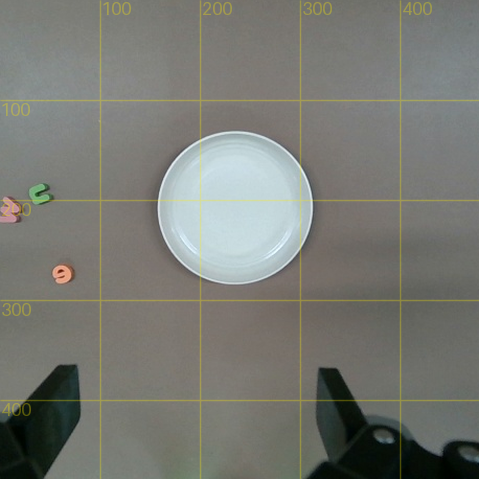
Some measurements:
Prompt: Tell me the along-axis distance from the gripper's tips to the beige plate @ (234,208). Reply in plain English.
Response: The beige plate @ (234,208) lies ahead of the gripper tips, along the gripper axis, by 0.381m.

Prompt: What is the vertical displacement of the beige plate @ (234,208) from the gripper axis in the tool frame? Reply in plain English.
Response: To bring the jaws onto the beige plate @ (234,208) vertically in the wrist view, the gripper should travel 0.044m up.

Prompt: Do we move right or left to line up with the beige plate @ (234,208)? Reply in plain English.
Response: Relative to the end effector, the beige plate @ (234,208) falls on the right.

